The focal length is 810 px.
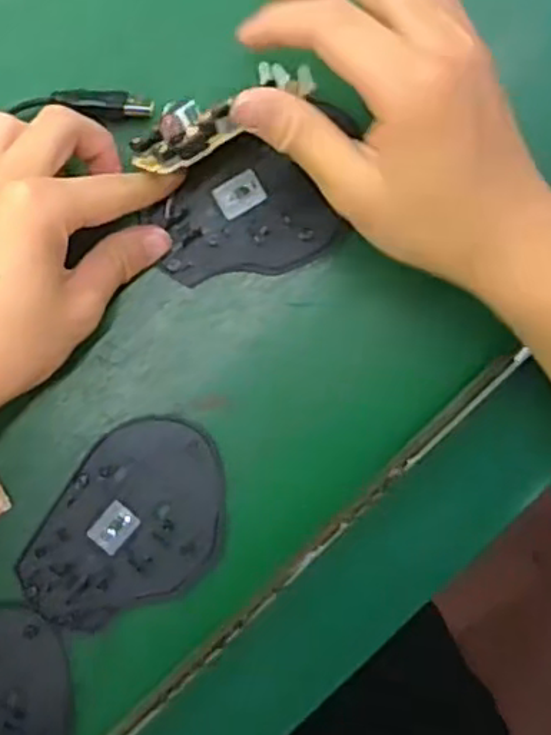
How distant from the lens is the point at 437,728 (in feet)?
2.076

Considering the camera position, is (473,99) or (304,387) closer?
(473,99)

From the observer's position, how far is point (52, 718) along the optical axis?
0.383 m

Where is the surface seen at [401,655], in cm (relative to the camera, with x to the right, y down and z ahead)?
(9.7, 22.5, 65.3)

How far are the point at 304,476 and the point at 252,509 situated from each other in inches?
1.15

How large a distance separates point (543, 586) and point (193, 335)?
36.29 inches

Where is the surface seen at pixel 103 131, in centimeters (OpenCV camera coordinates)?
(-7.7, -10.6, 35.5)

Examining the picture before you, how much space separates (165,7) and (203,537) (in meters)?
0.258

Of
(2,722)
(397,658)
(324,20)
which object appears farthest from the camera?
(397,658)

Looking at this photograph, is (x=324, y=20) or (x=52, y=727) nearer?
(x=324, y=20)

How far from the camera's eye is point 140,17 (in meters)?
0.393

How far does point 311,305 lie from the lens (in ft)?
1.280

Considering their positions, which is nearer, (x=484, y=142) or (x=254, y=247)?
(x=484, y=142)

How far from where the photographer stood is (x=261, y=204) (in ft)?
1.253

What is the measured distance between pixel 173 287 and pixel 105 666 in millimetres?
184

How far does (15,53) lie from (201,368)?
0.583ft

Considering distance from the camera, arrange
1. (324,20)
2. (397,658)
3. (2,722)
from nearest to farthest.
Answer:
(324,20) → (2,722) → (397,658)

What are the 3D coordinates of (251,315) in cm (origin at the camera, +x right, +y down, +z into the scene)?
(-1.2, -2.5, 38.8)

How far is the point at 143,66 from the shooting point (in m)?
0.395

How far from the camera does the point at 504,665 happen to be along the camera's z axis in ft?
3.717

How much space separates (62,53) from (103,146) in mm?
69

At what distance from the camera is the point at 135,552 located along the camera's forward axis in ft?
1.250

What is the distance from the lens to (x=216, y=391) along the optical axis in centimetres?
38.5
